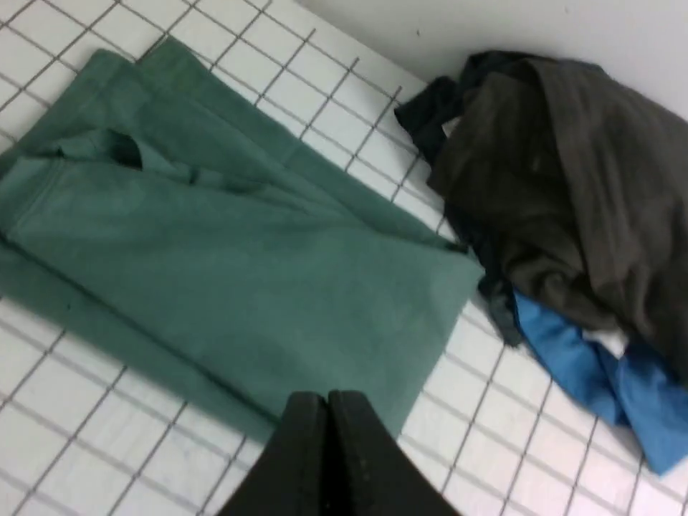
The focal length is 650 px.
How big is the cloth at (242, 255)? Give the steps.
Real size ≈ 34.4 cm
Endpoints: (29, 132), (432, 365)
Size in pixels = √((432 - 29)² + (365 - 132)²) = 466 px
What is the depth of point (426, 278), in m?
0.465
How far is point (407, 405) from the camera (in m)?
0.452
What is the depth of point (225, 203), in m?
0.456
